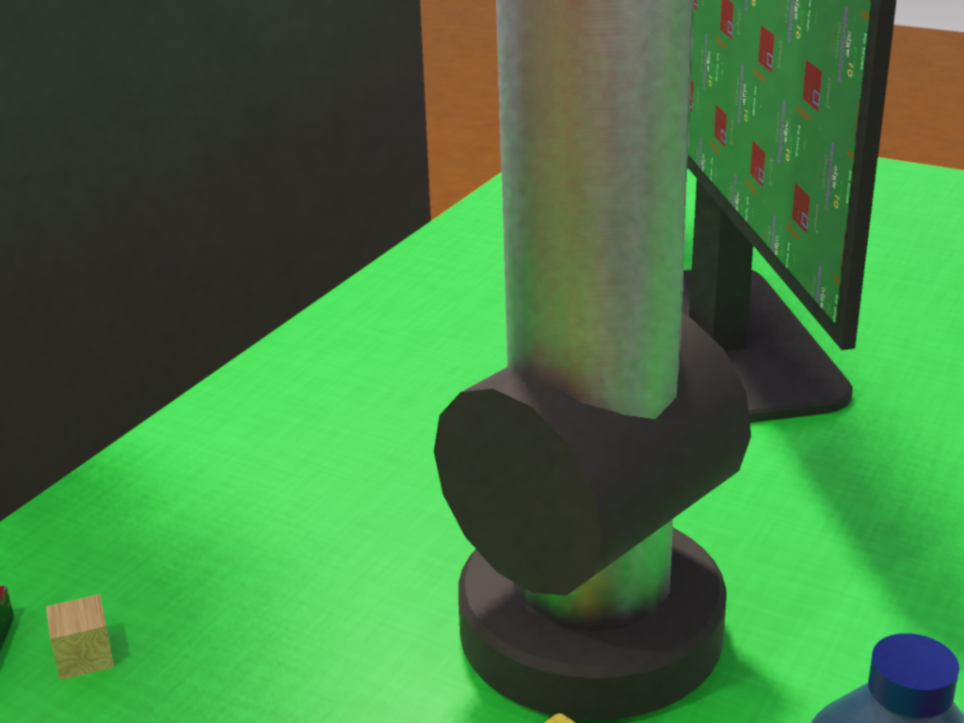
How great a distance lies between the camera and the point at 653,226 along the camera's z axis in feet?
1.91

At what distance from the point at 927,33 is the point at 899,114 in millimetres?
861

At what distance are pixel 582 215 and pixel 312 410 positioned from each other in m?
0.41

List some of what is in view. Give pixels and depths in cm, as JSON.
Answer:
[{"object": "block", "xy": [79, 636], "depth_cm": 70.2}]

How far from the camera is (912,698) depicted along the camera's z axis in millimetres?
477

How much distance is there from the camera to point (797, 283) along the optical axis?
773mm

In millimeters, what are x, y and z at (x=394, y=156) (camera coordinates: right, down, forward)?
(-98, -230, 1541)

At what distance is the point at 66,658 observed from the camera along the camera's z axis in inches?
27.79

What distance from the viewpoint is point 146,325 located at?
1.23m

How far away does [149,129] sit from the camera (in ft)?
3.87

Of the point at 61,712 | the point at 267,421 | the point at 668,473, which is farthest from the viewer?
the point at 267,421

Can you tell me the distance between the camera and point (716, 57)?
2.846 ft

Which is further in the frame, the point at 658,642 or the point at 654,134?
the point at 658,642

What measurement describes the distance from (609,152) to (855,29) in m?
0.18

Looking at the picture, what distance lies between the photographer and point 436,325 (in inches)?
41.20

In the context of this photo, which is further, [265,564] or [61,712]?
[265,564]

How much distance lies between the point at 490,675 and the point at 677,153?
27.9 centimetres

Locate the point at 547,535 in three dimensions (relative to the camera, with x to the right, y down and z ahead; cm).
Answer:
(3.0, 8.0, 63.2)
